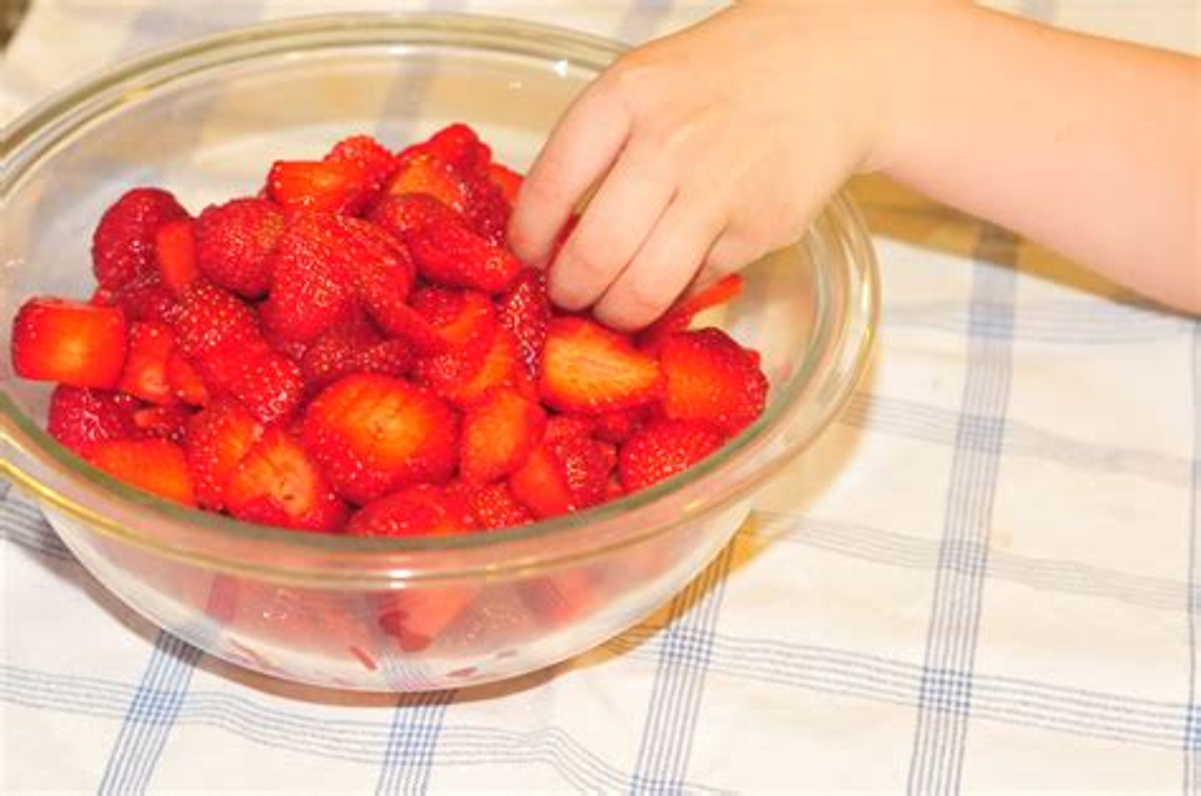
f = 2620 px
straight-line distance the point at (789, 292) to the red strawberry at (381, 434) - 0.14 m
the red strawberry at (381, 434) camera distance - 0.65 m
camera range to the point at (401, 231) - 0.70 m
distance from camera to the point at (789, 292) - 0.73 m
